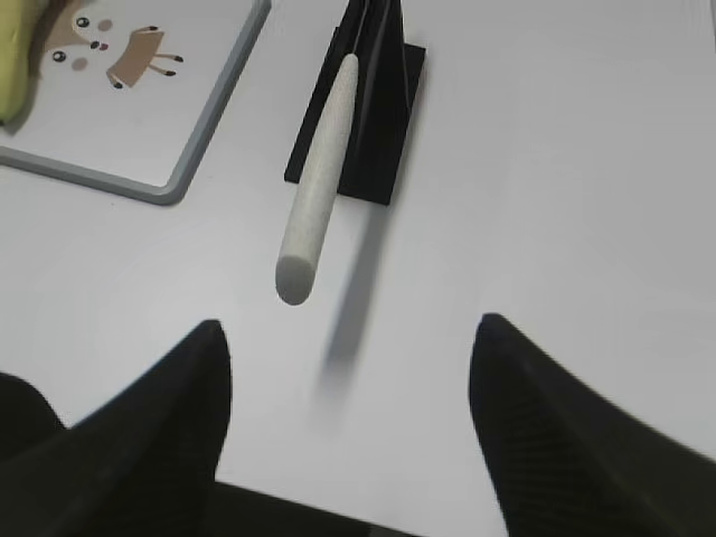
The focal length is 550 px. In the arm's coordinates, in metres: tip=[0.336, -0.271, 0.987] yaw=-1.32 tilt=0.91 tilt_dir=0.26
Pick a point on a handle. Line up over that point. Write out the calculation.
Handle: at (307, 226)
Where the gripper would land: (353, 469)
Error right in the image ≈ -0.020 m
Error up in the image ≈ 0.090 m
Image right, in the arm's axes = (cos(yaw), sin(yaw)) = (cos(-1.32), sin(-1.32)) = (0.248, -0.969)
Image up, in the arm's axes = (-sin(yaw), cos(yaw)) = (0.969, 0.248)
Move = error right × image right + error up × image up = -0.020 × (0.248, -0.969) + 0.090 × (0.969, 0.248) = (0.082, 0.042) m
Goal = tip + move = (0.336, -0.271) + (0.082, 0.042) = (0.418, -0.229) m
Distance to move = √(0.082² + 0.042²) = 0.092 m
Already lined up (within 0.02 m)? 0.092 ≥ 0.02, so no
